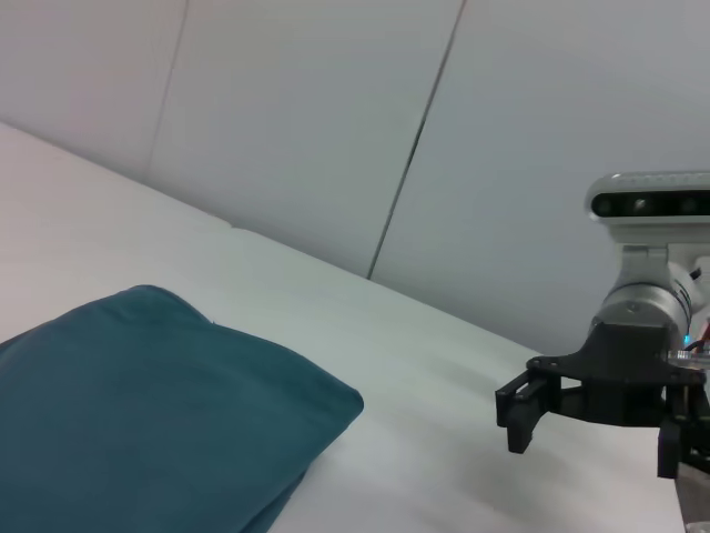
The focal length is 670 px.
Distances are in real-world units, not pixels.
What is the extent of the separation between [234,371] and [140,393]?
7.0cm

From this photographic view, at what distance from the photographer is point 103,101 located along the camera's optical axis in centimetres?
101.5

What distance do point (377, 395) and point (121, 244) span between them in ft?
1.071

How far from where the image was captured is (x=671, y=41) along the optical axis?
761 millimetres

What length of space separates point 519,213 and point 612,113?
0.509 feet

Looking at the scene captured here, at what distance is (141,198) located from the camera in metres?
0.912

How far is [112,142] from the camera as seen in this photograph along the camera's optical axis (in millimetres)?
1023

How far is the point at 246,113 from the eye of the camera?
3.092 ft

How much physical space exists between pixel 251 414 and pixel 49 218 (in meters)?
0.402

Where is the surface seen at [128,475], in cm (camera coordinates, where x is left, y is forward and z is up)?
(11.4, 35.3, -10.6)

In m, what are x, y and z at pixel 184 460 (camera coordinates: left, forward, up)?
(0.090, 0.377, -0.105)

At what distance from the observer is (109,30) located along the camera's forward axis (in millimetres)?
990

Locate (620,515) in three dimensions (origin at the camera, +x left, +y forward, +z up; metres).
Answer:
(-0.200, 0.502, -0.180)

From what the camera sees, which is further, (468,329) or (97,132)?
(97,132)

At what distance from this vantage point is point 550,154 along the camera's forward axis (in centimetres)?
82.4

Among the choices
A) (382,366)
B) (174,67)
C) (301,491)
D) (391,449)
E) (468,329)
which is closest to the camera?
(301,491)

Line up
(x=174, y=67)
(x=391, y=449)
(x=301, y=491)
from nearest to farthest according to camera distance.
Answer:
(x=301, y=491) → (x=391, y=449) → (x=174, y=67)

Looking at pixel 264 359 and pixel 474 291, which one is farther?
pixel 474 291

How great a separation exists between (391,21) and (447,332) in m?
0.397

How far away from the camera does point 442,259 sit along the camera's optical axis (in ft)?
2.922

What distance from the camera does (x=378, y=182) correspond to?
898mm

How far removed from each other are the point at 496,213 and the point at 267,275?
30.3 centimetres
